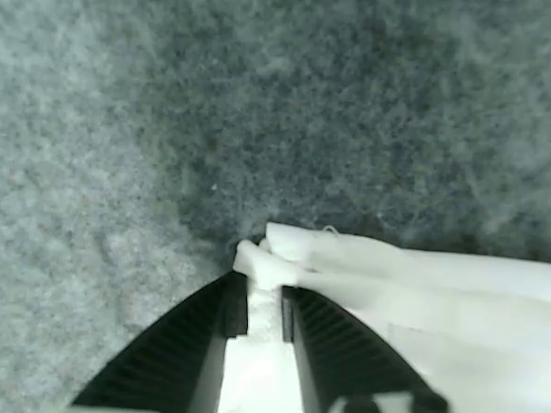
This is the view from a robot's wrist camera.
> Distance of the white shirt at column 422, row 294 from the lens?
13.5 centimeters.
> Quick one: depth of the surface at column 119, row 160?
13.1 centimeters.
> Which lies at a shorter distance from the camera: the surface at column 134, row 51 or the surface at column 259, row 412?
The surface at column 134, row 51.
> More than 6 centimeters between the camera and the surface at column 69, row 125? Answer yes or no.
Yes.
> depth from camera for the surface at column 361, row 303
13.4 centimeters.
